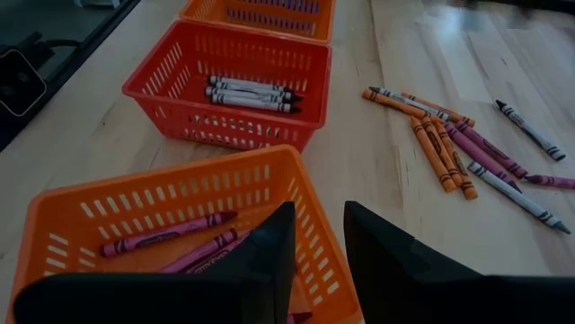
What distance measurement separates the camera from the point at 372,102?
0.33 meters

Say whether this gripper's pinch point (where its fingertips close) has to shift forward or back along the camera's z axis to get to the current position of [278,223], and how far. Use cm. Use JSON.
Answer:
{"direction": "back", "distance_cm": 2.4}

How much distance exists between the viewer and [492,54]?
0.42 metres

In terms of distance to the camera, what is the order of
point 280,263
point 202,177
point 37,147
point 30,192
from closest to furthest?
point 280,263 → point 202,177 → point 30,192 → point 37,147

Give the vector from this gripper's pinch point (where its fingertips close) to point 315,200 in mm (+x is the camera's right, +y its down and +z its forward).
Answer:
(5, 3, 64)

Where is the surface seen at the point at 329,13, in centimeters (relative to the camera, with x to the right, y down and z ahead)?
(4.4, -16.6, 32.4)

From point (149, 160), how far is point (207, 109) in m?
0.07

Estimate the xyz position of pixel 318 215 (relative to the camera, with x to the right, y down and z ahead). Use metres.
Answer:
(0.016, 0.030, 0.168)

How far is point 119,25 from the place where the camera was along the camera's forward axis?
362 millimetres

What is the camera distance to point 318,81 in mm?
275

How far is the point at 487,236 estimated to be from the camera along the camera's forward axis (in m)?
0.24

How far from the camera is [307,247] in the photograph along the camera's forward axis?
184 millimetres

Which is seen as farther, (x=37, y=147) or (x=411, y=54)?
(x=411, y=54)

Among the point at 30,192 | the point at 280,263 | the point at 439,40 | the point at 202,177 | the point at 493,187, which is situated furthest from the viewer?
the point at 439,40

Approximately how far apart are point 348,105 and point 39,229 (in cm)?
27.3

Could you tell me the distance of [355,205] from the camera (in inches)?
4.01

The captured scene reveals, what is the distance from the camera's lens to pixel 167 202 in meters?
0.19

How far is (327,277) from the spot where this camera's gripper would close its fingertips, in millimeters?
73

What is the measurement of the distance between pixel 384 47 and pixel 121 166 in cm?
35.0

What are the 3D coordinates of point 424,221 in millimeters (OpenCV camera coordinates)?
(110, 48, 239)

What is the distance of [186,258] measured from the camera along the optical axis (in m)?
0.19

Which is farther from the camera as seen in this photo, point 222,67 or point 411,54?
point 411,54

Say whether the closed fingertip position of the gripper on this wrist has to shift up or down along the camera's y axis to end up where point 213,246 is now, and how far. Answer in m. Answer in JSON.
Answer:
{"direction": "down", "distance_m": 0.037}

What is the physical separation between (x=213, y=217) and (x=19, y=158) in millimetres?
168

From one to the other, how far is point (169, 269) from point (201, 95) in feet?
0.58

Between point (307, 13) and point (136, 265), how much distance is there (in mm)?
331
